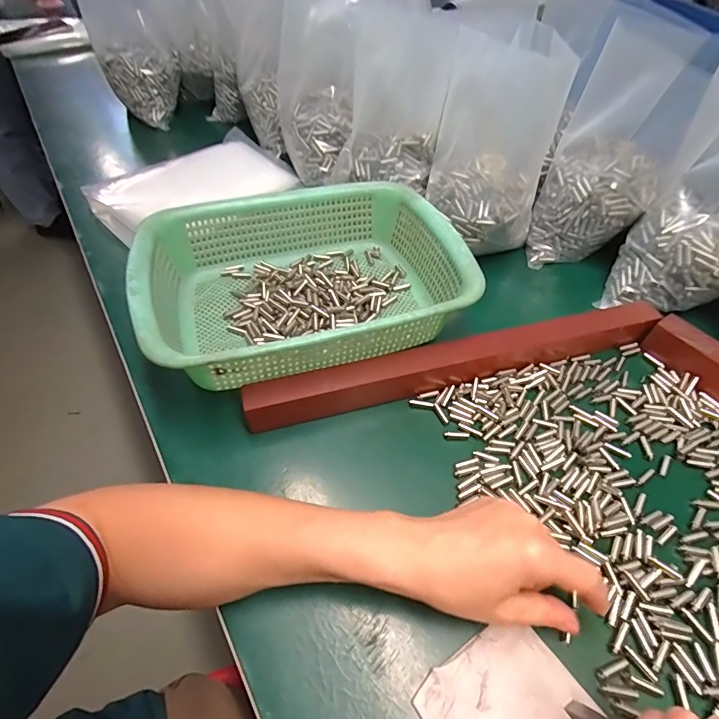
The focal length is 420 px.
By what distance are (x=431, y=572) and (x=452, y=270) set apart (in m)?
0.268

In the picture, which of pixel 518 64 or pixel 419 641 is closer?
pixel 419 641

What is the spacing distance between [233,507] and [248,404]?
84 millimetres

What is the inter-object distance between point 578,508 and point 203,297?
0.394 m

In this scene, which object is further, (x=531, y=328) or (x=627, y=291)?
(x=627, y=291)

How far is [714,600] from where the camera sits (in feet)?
0.912

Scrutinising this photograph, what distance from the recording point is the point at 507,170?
48.5 centimetres

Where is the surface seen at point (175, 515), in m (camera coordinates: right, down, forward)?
(-0.115, 0.098, 0.261)

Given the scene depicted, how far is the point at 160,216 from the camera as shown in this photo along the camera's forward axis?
0.411 m

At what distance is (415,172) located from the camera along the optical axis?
495 millimetres

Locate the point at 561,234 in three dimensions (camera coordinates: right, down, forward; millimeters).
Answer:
(234, -145, 484)

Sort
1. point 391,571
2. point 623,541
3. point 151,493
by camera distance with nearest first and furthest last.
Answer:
point 391,571 < point 151,493 < point 623,541

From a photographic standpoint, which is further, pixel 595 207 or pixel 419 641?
pixel 595 207

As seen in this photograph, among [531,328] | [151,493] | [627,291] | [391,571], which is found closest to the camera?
[391,571]

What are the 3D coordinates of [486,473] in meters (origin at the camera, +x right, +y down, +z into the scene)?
(0.101, 0.091, 0.332)

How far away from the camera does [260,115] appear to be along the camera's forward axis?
624 mm

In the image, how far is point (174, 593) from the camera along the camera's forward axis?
0.243m

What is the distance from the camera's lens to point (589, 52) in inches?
16.88

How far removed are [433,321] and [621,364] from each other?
0.194m

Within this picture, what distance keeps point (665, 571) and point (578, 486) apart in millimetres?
72

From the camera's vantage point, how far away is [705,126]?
0.382 m

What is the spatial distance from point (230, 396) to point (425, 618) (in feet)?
0.745

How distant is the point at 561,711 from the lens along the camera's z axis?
242 millimetres
